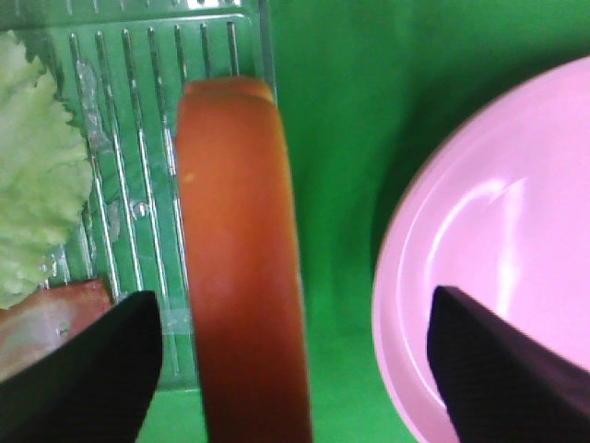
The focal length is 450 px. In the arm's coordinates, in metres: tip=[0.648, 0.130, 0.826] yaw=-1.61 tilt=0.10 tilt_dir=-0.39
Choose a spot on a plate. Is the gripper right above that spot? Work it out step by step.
Plate: at (490, 221)
Where the gripper would land: (292, 321)
Gap right in the picture ≈ 0.094 m
Gap up in the picture ≈ 0.001 m
Picture right, in the arm's axes = (cos(yaw), sin(yaw)) = (cos(-1.61), sin(-1.61)) = (-0.039, -0.999)
Picture up, in the arm's axes = (-sin(yaw), cos(yaw)) = (0.999, -0.039)
Move = gap right × picture right + gap up × picture up = 0.094 × (-0.039, -0.999) + 0.001 × (0.999, -0.039) = (-0.003, -0.094) m
Goal = tip + move = (0.648, 0.130) + (-0.003, -0.094) = (0.645, 0.036) m
Length of the move = √((-0.003)² + (-0.094)²) = 0.094 m
Lined up (within 0.02 m)? 0.094 ≥ 0.02, so no
